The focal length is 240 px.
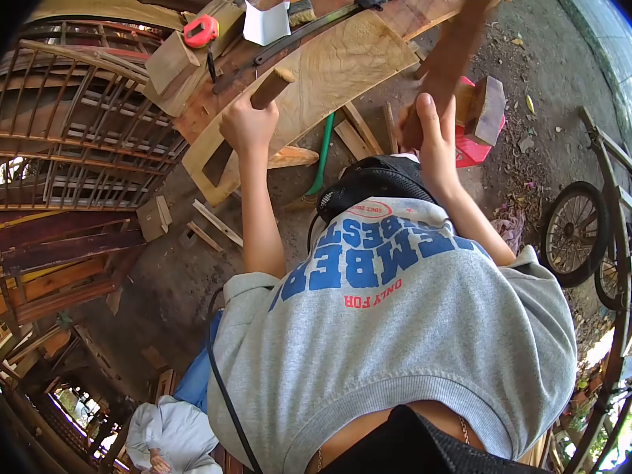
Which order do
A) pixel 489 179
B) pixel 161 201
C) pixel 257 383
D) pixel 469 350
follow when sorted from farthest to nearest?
pixel 161 201 → pixel 489 179 → pixel 257 383 → pixel 469 350

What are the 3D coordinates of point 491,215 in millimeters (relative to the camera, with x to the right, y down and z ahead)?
(1052, -137, 1173)

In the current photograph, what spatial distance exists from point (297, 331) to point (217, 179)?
319mm

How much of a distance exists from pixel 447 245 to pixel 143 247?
2057mm

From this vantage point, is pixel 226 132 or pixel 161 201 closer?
pixel 226 132

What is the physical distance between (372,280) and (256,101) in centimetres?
27.0

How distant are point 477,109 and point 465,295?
747 millimetres

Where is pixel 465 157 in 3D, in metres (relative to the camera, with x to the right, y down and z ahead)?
(0.561, -0.303, 0.751)

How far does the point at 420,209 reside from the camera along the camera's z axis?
33.0 centimetres

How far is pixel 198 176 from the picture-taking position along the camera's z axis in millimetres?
413

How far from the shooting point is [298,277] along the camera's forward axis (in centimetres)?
23.9

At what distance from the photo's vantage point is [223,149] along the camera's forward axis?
1.174 feet

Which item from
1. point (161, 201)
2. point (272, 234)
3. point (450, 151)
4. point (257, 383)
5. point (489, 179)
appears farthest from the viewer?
point (161, 201)

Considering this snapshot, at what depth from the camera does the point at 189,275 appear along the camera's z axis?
1.67 metres

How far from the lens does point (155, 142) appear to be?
42.42 inches

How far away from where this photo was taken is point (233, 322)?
25.6 centimetres

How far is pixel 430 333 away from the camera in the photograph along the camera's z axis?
158 millimetres

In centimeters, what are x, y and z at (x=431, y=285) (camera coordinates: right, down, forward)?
(9.5, 4.0, 18.0)

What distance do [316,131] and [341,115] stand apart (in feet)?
0.52

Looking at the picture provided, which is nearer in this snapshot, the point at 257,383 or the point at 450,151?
the point at 257,383

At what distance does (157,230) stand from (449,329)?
1749 millimetres

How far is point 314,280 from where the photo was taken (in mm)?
227

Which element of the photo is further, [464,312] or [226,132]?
[226,132]
